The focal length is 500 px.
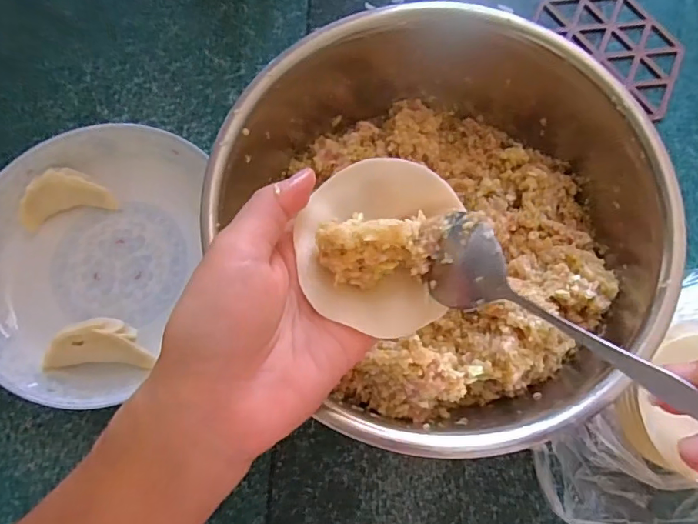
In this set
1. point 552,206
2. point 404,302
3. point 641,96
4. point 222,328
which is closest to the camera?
point 222,328

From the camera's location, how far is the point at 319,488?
13.23 inches

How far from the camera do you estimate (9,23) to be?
44.2 cm

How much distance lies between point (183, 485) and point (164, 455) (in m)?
0.017

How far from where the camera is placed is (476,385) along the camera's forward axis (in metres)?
0.297

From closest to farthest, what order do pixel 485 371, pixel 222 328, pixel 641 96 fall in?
pixel 222 328 → pixel 485 371 → pixel 641 96

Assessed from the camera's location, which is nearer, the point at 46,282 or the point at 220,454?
the point at 220,454

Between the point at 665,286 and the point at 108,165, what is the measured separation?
375mm

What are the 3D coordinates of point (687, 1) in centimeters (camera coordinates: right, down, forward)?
(29.7, -22.9, 43.6)

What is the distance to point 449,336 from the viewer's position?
297 millimetres

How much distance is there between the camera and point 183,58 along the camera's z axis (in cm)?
42.5

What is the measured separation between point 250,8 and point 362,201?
29.2 centimetres

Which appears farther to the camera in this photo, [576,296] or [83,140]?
[83,140]

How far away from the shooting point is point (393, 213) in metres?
0.235

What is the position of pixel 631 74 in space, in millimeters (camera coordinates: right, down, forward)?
(234, -155, 412)

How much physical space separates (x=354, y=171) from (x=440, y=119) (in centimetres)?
16.5

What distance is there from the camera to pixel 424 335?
0.968 feet

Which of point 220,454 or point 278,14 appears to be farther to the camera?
point 278,14

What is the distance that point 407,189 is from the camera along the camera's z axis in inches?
9.16

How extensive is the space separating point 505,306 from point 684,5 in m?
0.360

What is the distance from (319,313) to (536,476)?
219 mm

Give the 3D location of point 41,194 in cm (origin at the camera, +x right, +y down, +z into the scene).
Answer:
(-22.2, -4.9, 36.3)

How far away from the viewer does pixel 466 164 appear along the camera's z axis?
1.146ft
